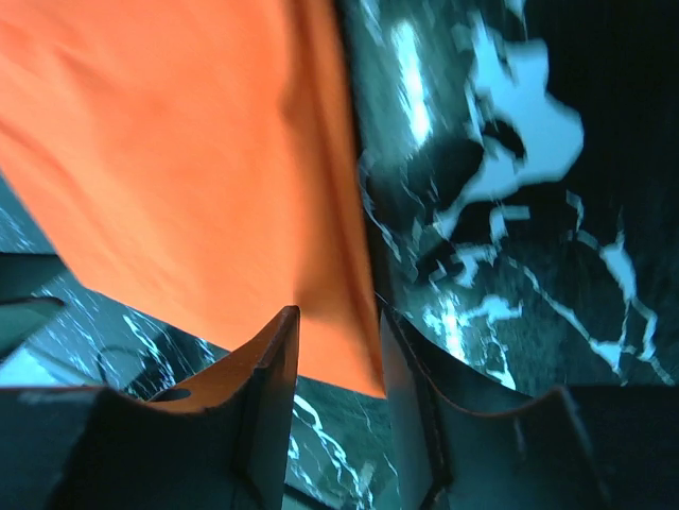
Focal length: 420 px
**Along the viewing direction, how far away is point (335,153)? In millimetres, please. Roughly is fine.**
125 millimeters

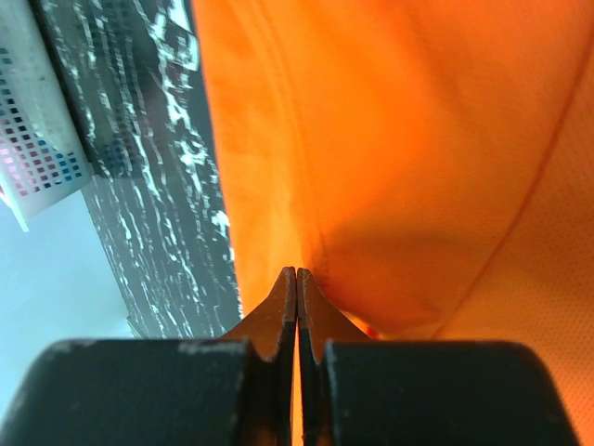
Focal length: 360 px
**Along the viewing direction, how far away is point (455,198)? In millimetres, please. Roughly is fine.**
109 millimeters

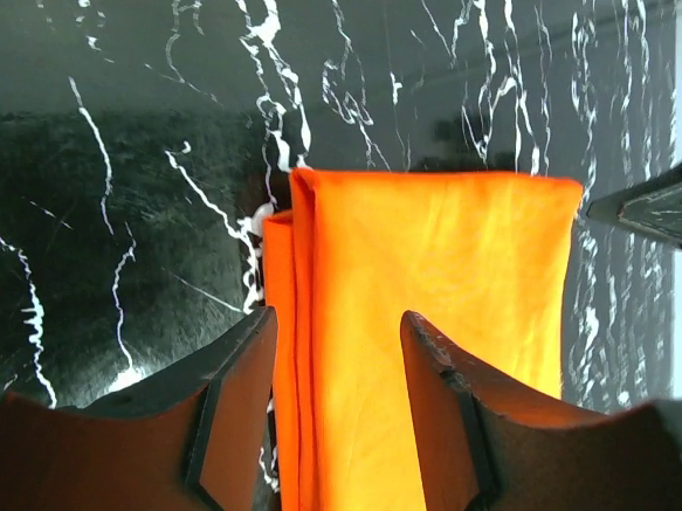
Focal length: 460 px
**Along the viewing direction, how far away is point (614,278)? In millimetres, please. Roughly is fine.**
472 millimeters

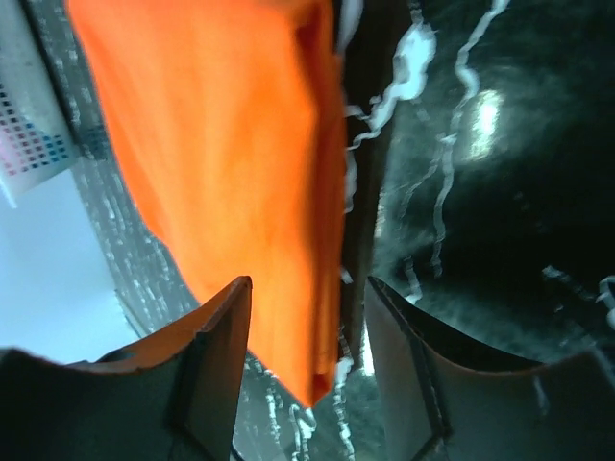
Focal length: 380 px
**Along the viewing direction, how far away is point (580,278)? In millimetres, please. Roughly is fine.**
98 millimeters

